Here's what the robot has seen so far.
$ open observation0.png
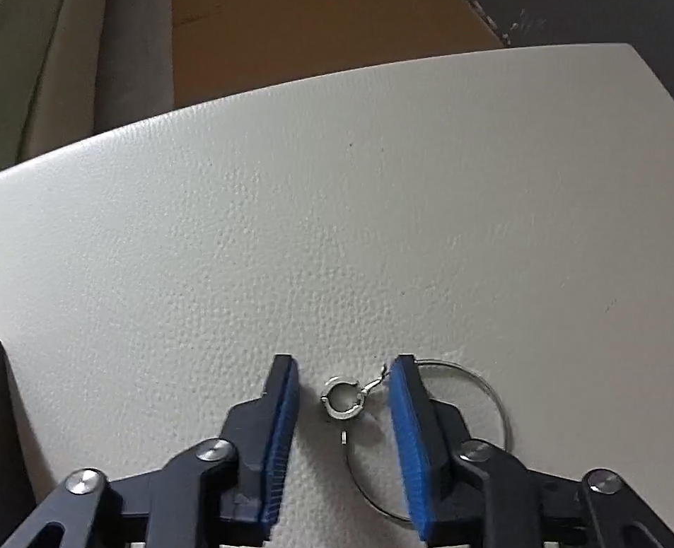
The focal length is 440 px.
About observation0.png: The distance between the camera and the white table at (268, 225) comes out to 0.145 m.
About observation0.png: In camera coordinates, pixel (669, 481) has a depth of 0.108 m.
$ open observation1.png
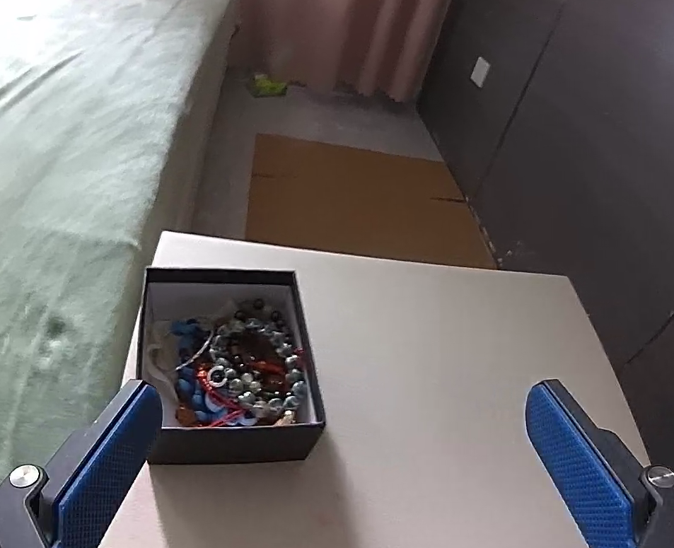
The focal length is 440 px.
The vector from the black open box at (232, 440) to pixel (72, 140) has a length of 0.419 m.
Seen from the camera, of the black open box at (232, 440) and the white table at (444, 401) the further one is the white table.
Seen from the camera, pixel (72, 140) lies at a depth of 0.435 m.
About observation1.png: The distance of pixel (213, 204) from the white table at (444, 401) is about 0.894 m.
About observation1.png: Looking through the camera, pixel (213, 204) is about 1.072 m away.
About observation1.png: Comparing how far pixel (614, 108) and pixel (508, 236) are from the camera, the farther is pixel (508, 236).
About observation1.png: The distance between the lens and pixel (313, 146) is 1.368 m.
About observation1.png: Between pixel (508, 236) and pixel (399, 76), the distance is 0.851 m.
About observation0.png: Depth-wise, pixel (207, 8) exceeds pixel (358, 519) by 0.723 m.
